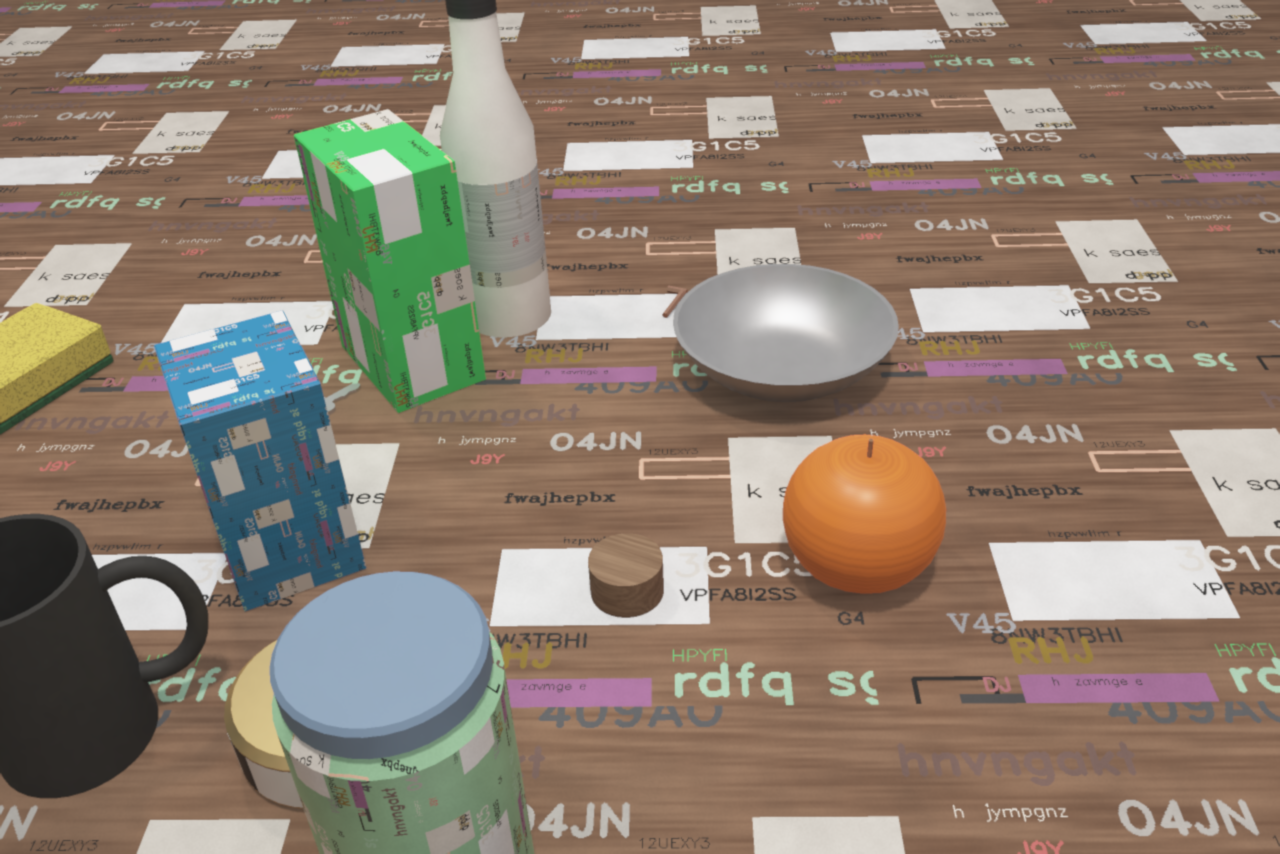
Looking through the camera, the jar at column 399, row 721 is about 15 in away.
The range from the camera to the bottle at column 495, row 176 is 29 in.
From where the picture was taken, the spot at pixel column 61, row 277 is about 36 in away.
The camera's distance to the bowl at column 785, row 330 comes out to 31 in.
Along the camera's viewing axis, the hex key at column 675, row 300 is 33 in out.
